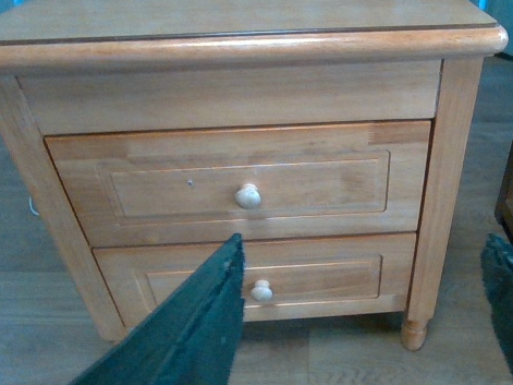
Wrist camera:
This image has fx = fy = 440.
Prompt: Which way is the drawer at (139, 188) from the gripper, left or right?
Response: Left.

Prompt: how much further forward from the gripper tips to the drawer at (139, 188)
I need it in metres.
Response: 0.282 m.

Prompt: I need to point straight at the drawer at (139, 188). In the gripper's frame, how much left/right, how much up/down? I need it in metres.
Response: Left by 0.192 m / down by 0.186 m.

